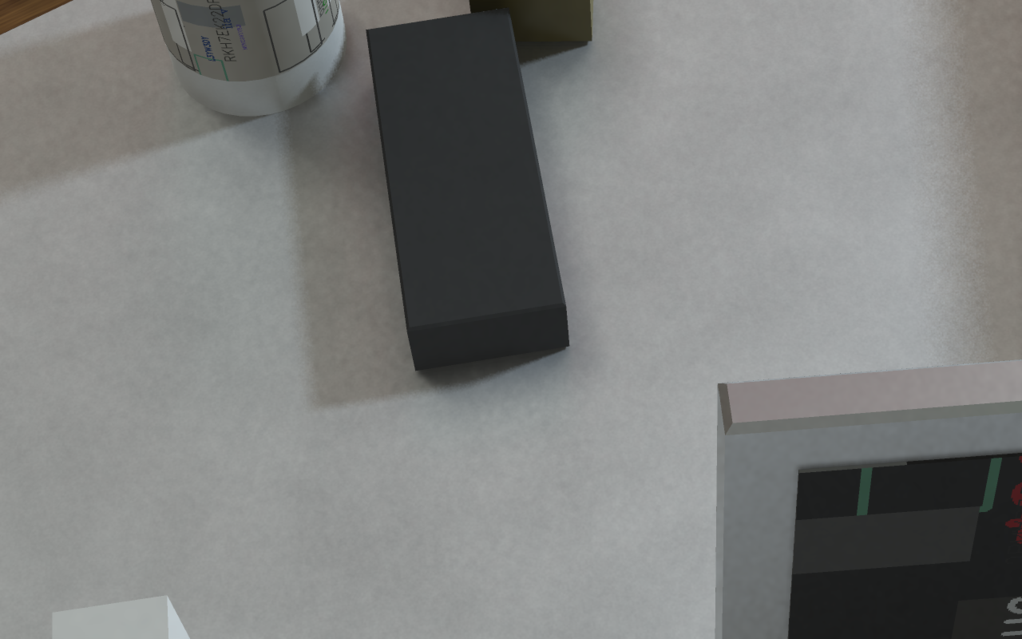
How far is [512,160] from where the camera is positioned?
48.7 cm

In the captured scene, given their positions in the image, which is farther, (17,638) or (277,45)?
(277,45)

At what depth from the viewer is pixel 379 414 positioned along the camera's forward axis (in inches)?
18.57

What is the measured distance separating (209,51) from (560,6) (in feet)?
0.313

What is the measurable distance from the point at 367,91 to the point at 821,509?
1.030 feet

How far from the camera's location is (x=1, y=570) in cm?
45.6

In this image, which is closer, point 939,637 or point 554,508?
point 939,637

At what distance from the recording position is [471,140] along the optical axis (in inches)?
19.34

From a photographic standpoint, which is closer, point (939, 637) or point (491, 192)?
point (939, 637)

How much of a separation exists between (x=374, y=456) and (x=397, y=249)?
0.052m

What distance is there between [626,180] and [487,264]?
0.056 m

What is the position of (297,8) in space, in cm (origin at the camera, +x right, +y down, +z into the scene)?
(-5.6, -8.2, 50.0)

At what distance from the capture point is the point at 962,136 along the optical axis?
50.6 cm

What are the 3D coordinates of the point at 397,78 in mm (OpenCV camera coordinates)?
(-30, -64, 504)

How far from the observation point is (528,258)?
0.470 meters

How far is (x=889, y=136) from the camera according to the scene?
1.665 feet

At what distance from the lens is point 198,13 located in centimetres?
49.2

